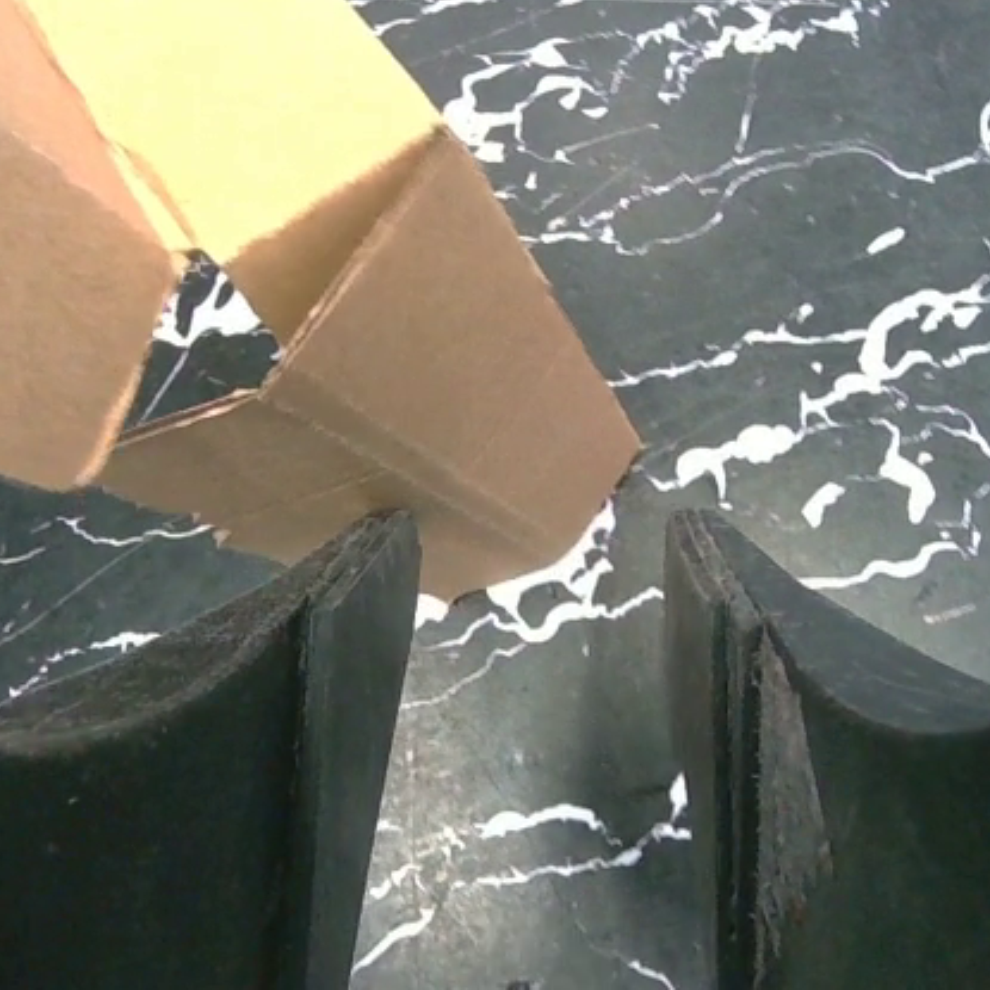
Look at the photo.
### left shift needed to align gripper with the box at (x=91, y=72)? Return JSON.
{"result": true}

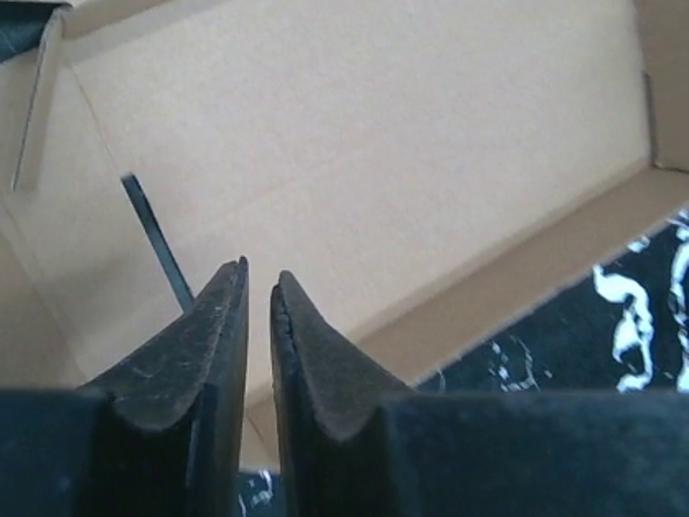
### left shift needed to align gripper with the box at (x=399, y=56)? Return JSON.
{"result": false}

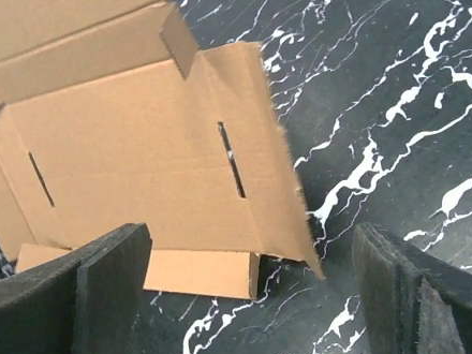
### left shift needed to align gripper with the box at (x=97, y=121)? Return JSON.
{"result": true}

